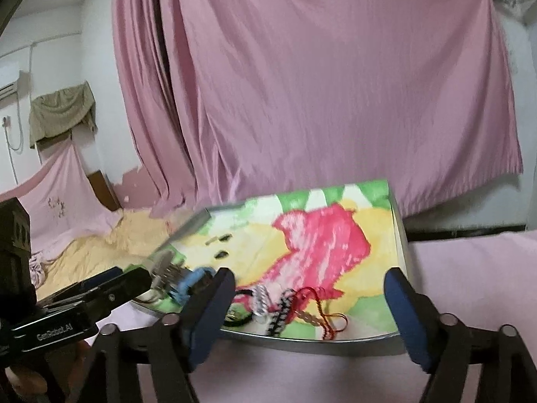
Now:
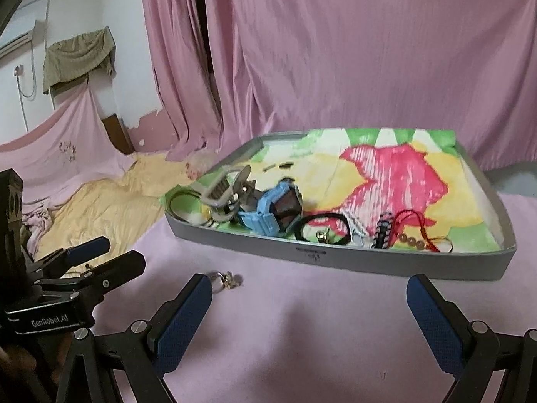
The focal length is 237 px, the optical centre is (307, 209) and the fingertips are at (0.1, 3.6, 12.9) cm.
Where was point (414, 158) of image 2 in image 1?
[341, 218]
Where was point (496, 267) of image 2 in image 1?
[390, 349]
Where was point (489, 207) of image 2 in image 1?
[405, 269]
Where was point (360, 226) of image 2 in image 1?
[265, 304]
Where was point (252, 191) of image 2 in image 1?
[179, 272]
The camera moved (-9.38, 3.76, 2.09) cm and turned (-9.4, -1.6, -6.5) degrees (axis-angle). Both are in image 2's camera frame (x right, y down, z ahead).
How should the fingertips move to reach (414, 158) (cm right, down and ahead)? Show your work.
Match in image 1: (341, 218)
Lens distortion: too large to triangulate
Estimated depth ≈ 31.1 cm
Right of the camera ≈ 15.4 cm
Down from the camera ≈ -7.3 cm
From the fingertips = (right, down, depth) - fingertips = (15.4, -7.3, 31.1) - (0.1, 3.6, 12.9) = (15.3, -10.9, 18.2) cm
If I closed now, would that point be between the fingertips? no
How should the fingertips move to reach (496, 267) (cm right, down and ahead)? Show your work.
Match in image 1: (390, 349)
Lens distortion: too large to triangulate
Estimated depth ≈ 13.5 cm
Right of the camera ≈ 14.6 cm
Down from the camera ≈ 4.5 cm
From the fingertips = (right, down, depth) - fingertips = (14.6, 4.5, 13.5) - (0.1, 3.6, 12.9) = (14.5, 0.9, 0.6) cm
If I closed now, would that point be between the fingertips? no
